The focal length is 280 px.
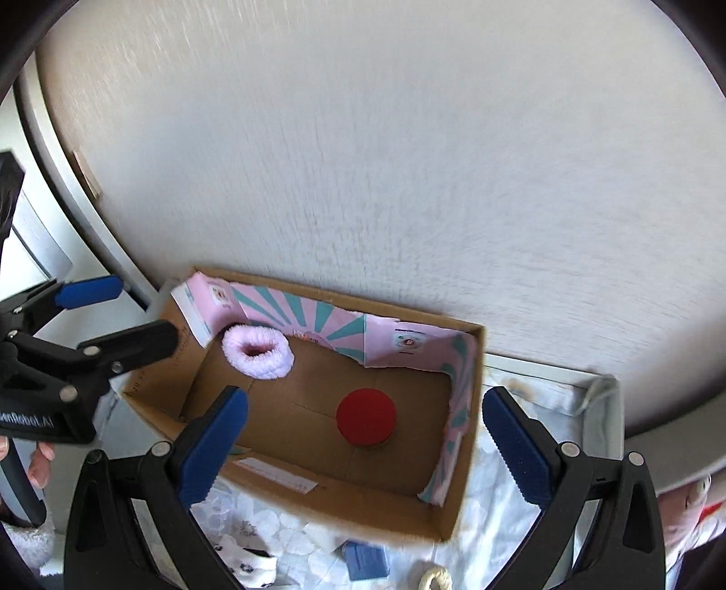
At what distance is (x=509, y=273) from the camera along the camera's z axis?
0.17 metres

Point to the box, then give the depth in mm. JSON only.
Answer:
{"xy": [344, 501], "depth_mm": 165}

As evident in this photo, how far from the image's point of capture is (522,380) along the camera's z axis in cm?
24.7

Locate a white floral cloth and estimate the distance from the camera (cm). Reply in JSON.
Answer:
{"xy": [294, 530], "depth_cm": 19.1}

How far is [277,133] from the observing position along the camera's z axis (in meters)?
0.13

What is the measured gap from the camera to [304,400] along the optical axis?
265 millimetres

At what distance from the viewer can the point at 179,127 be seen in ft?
0.43

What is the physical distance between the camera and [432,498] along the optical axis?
0.18 metres

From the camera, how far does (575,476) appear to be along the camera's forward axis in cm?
4.7

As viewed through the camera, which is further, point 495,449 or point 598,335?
point 495,449

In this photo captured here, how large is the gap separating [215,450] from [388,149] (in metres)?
0.15

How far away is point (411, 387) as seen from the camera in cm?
26.2

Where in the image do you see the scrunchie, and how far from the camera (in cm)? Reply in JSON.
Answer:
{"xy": [257, 354], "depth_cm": 26.9}

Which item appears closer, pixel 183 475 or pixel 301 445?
pixel 183 475

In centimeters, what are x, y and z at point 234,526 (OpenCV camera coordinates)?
(-12.8, 21.7, 19.1)

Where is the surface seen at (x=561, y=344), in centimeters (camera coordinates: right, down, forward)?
(18.0, 3.3, 20.5)

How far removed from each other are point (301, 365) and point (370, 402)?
9.9cm

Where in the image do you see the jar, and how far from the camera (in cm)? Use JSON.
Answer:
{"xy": [366, 416], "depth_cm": 21.3}

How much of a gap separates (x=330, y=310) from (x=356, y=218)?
8.5cm

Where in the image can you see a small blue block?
[366,559]

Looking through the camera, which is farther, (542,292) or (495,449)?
(495,449)

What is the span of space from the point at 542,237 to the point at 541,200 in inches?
1.02
